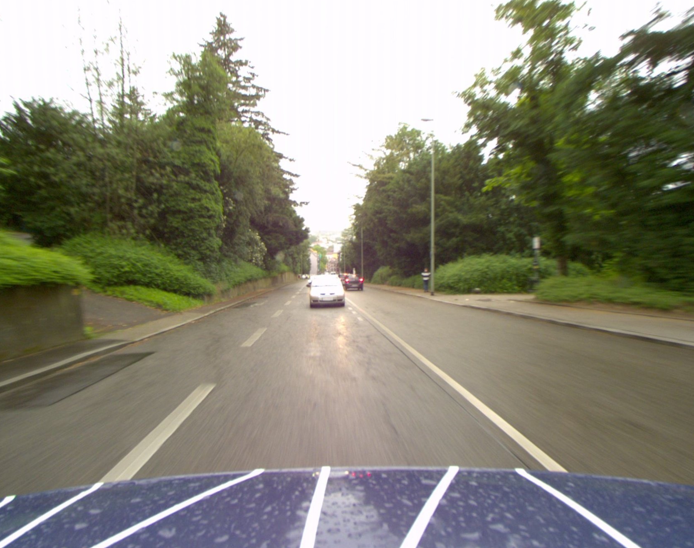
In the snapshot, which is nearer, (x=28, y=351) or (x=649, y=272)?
(x=28, y=351)

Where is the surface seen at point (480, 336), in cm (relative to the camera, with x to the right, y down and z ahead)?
(320, 151, 933)

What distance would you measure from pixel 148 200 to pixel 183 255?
178 inches

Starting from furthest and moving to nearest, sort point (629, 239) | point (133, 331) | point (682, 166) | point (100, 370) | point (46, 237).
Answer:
point (46, 237), point (133, 331), point (629, 239), point (682, 166), point (100, 370)

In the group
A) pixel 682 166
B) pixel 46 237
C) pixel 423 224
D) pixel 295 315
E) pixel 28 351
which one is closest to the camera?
pixel 28 351

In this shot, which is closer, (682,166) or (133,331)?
(682,166)

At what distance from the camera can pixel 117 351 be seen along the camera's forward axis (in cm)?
876

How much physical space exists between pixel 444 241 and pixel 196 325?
18229 mm

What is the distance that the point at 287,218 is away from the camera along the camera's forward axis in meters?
43.3

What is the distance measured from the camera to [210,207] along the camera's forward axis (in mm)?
20615

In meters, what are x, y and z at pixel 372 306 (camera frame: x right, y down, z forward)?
(1.11, 1.53, 17.78)

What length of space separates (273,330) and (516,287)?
16.3 metres

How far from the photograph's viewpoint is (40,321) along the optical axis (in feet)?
26.0

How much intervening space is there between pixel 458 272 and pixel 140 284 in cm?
1711

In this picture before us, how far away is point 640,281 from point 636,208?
7.36 feet

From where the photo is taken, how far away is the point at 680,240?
9510 mm

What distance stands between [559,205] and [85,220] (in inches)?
850

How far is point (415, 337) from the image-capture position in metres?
9.47

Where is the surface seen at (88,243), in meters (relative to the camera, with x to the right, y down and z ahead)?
(-12.52, -1.45, 17.61)

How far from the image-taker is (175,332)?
480 inches

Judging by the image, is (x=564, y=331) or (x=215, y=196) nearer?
(x=564, y=331)

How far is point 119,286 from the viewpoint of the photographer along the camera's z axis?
16.4 m

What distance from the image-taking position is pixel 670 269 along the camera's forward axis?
10.0m
